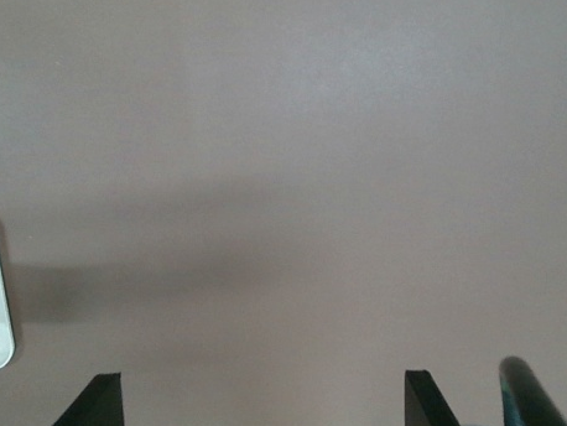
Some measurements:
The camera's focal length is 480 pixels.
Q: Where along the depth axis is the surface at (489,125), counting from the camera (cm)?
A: 59.7 cm.
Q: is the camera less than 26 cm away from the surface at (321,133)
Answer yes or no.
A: No.
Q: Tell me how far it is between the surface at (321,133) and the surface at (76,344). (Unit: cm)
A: 43.2 cm.
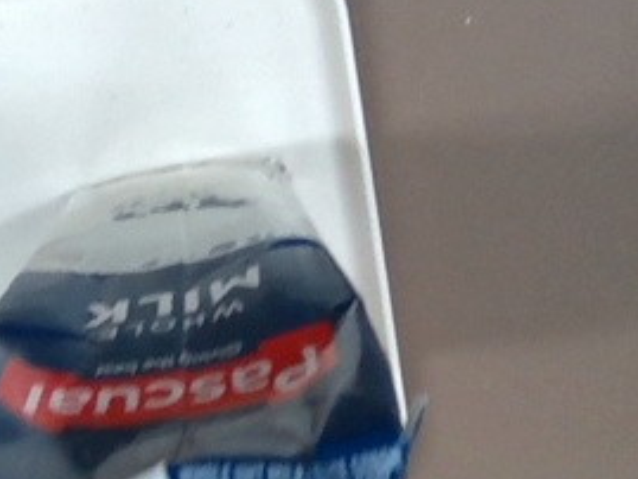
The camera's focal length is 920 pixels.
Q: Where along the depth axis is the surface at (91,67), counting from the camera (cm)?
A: 28.6 cm.
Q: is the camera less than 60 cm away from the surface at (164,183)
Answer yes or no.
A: Yes.
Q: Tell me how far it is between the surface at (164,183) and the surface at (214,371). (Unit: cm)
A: 14.8 cm.
